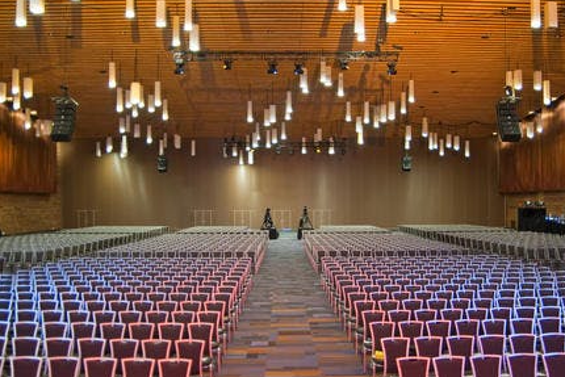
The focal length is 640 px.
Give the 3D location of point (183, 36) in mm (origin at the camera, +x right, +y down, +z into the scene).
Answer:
(-2880, -4423, 18603)

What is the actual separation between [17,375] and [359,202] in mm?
37572

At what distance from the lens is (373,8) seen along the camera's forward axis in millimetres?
16119

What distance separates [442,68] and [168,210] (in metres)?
24.5

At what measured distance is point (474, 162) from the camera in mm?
42361

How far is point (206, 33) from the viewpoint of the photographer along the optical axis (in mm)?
18522

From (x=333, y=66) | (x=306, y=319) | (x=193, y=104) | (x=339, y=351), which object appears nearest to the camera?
(x=339, y=351)

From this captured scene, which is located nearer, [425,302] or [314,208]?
[425,302]

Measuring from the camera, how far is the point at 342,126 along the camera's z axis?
37815mm

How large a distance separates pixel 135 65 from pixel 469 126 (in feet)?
75.2

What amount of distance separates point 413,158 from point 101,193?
2094 cm

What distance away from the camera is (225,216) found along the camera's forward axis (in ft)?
141

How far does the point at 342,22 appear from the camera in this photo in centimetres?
1740

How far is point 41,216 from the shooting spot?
3784 centimetres

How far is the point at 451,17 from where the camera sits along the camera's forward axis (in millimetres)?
17075

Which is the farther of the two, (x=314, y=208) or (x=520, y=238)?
(x=314, y=208)

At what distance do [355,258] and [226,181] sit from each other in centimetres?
2674

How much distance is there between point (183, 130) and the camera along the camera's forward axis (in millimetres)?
38965

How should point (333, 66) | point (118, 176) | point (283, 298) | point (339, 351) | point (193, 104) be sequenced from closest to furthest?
point (339, 351) → point (283, 298) → point (333, 66) → point (193, 104) → point (118, 176)

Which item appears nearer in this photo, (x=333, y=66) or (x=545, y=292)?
(x=545, y=292)

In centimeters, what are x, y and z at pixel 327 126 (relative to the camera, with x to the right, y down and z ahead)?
(266, -362, 3741)

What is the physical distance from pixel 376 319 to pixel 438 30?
12058 mm

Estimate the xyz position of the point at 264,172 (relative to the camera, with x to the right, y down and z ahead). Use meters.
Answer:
(-1.20, -1.06, 43.15)
